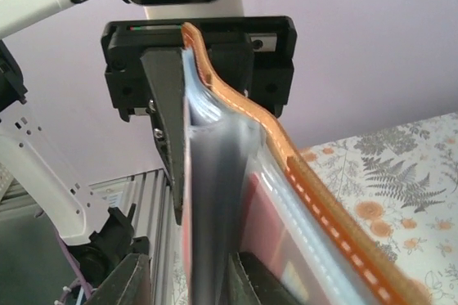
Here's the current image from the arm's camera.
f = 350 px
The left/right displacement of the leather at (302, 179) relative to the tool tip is 1.0 inches to the right.
